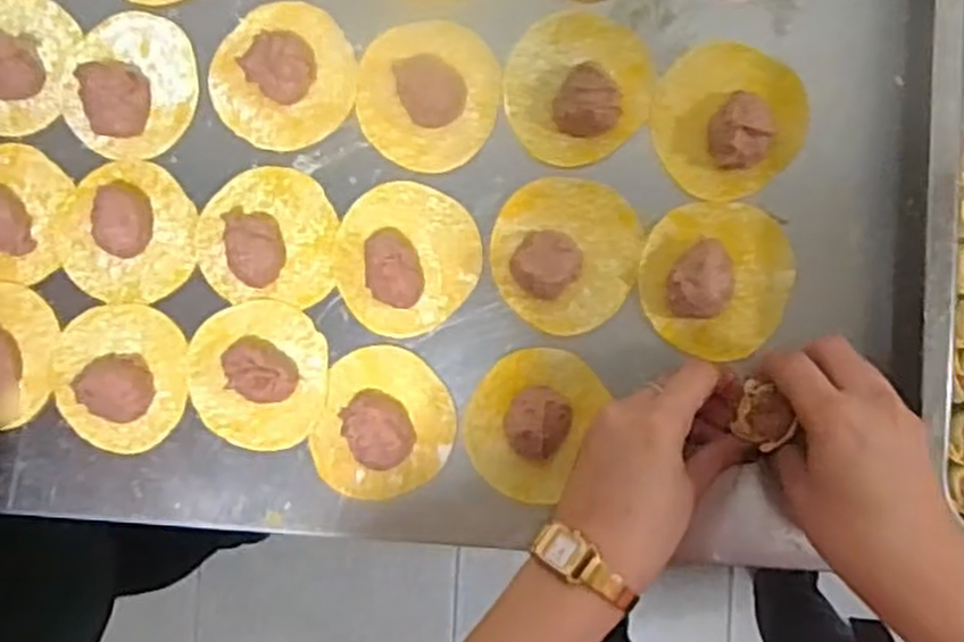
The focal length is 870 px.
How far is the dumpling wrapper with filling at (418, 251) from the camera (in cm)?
47.1
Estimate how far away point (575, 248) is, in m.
0.450
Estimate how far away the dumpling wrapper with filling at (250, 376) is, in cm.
47.6
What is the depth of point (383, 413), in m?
0.458
